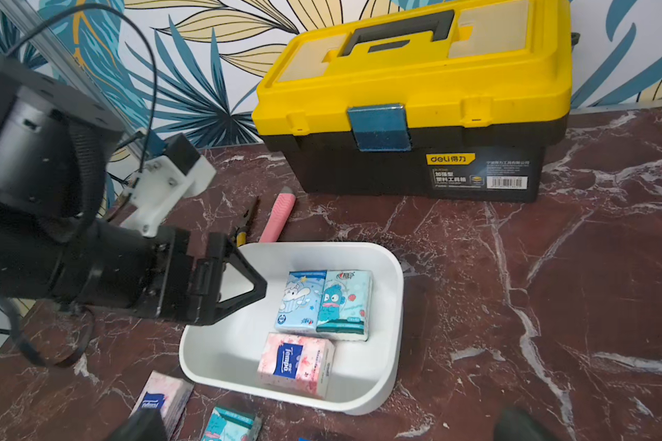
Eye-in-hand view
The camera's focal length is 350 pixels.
Quick question, how long is the toolbox @ (424, 99)? Report lengths in centimeters.
33.3 centimetres

